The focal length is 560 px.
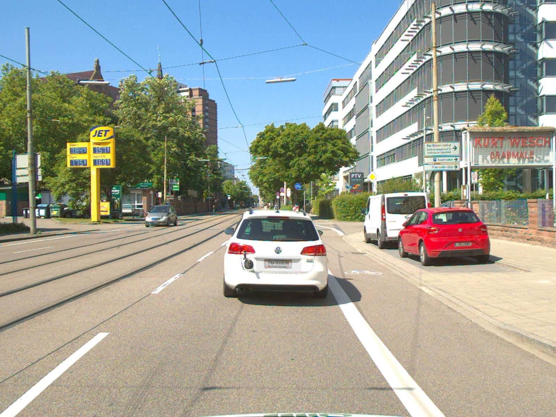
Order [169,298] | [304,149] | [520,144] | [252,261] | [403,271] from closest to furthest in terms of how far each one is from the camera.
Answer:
[252,261]
[169,298]
[403,271]
[520,144]
[304,149]

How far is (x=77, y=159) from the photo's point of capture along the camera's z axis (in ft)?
162

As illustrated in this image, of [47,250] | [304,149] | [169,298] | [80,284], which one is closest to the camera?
[169,298]

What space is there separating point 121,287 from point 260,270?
336 centimetres

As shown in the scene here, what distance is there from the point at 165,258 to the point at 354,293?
7.82m

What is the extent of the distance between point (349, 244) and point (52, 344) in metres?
17.0

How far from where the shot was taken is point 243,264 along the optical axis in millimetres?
8253

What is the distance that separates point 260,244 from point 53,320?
2976 millimetres

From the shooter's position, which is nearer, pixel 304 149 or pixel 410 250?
pixel 410 250

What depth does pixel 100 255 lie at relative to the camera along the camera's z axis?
1708cm

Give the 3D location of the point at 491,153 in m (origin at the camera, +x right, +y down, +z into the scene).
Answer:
(10.08, -2.47, 26.46)

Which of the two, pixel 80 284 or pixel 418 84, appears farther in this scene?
pixel 418 84

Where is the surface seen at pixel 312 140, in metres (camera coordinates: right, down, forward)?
(3.23, -6.02, 52.06)

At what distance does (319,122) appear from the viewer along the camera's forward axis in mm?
56307

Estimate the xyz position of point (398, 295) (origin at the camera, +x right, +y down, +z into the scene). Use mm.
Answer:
(2079, 1433, 9686)

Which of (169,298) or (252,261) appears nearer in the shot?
(252,261)

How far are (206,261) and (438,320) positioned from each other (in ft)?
28.5

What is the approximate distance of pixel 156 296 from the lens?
9175mm

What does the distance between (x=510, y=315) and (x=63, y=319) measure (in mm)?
6066

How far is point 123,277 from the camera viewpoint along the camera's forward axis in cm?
1190

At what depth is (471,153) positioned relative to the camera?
26034 millimetres

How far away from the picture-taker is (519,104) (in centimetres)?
5210

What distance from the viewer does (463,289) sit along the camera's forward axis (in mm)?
10062
